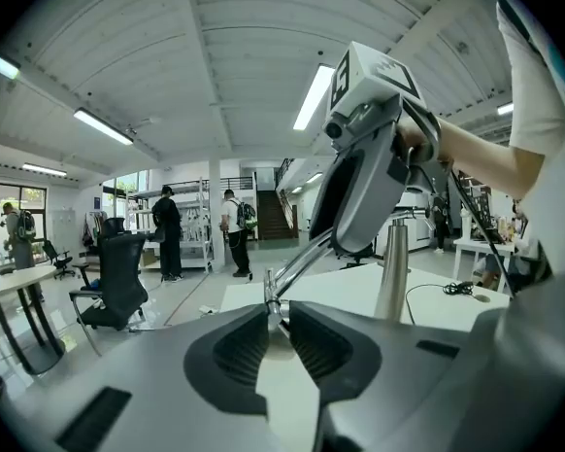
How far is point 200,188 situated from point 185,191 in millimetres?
478

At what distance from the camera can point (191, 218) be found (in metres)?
2.966

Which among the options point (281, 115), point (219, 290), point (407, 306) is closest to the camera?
point (407, 306)

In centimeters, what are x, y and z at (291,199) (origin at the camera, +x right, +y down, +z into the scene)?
(29.1, -82.9, 457.0)

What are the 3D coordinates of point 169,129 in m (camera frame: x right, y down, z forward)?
(-2.221, -1.919, 2.176)

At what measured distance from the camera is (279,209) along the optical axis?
4.464 meters

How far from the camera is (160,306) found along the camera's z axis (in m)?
1.397

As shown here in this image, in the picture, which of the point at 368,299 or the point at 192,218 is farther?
the point at 192,218

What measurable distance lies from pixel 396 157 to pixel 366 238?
0.175ft

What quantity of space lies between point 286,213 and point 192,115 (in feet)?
11.193

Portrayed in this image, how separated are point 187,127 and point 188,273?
2922mm

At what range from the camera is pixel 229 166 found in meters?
4.355

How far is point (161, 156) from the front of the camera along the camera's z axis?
9.644ft

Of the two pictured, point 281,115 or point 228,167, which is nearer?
point 281,115

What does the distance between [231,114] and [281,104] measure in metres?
0.909

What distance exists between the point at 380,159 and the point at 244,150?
3848mm

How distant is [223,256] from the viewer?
310.2cm

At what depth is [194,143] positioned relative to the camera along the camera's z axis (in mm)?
2841

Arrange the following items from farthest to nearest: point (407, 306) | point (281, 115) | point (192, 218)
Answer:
point (192, 218)
point (281, 115)
point (407, 306)

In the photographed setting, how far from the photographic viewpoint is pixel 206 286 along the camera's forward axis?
6.885ft

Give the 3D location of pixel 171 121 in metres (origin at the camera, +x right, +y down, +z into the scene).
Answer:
(-2.028, -1.927, 1.987)

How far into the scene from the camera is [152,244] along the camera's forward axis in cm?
255.6

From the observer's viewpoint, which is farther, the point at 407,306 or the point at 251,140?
the point at 251,140
